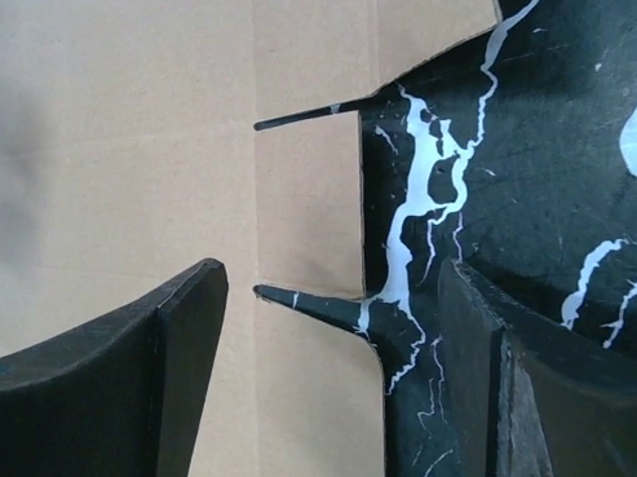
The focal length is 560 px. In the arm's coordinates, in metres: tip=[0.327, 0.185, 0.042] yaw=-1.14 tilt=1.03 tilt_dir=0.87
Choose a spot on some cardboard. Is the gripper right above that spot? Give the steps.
Cardboard: pixel (107, 47)
Where the gripper would land: (386, 262)
Error right in the picture ≈ -0.141 m
Error up in the picture ≈ 0.091 m
Picture right, in the arm's axes = (cos(yaw), sin(yaw)) = (cos(-1.14), sin(-1.14)) = (0.418, -0.909)
Picture up, in the arm's axes = (-sin(yaw), cos(yaw)) = (0.909, 0.418)
Move = error right * picture right + error up * picture up = -0.141 * (0.418, -0.909) + 0.091 * (0.909, 0.418) = (0.024, 0.166) m
Target = tip + move = (0.327, 0.185) + (0.024, 0.166) = (0.351, 0.351) m
Length of the move = sqrt(0.024^2 + 0.166^2) = 0.168 m
Lined up (within 0.02 m)? 0.168 >= 0.02, so no
